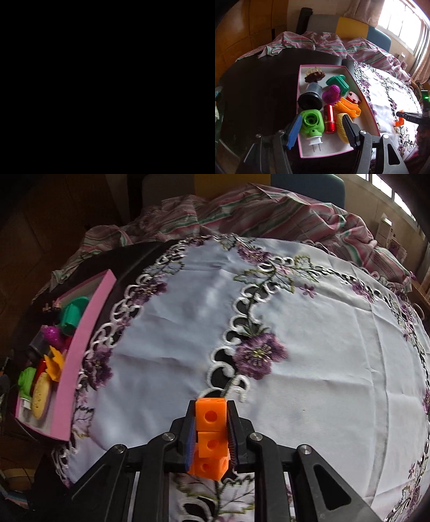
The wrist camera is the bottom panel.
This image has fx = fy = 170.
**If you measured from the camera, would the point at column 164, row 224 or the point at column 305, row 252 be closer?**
The point at column 305, row 252.

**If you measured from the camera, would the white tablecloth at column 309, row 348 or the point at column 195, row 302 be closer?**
The white tablecloth at column 309, row 348.

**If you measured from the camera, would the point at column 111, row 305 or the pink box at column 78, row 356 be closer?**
The pink box at column 78, row 356.

